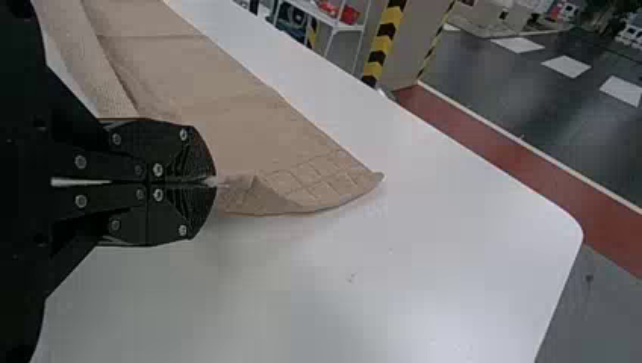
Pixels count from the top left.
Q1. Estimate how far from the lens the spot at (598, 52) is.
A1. roughly 870.5 cm

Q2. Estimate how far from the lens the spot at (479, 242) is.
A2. roughly 33.8 cm

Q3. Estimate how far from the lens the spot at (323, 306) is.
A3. roughly 24.2 cm

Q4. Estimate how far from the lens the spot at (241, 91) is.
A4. roughly 46.0 cm

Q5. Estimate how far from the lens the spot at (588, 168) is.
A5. roughly 262.7 cm

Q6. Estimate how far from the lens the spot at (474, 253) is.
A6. roughly 32.4 cm

